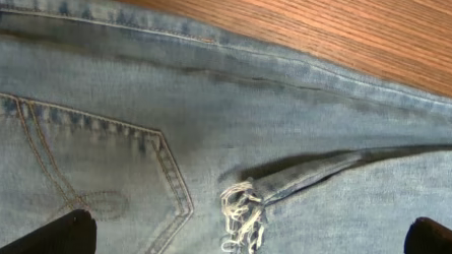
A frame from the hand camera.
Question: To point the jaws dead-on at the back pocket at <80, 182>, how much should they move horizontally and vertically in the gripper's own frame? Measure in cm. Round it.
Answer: Left by 12 centimetres; down by 8 centimetres.

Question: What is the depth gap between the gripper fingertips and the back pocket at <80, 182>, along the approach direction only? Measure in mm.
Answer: 120 millimetres.

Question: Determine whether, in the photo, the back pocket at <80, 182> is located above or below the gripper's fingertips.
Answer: Above.

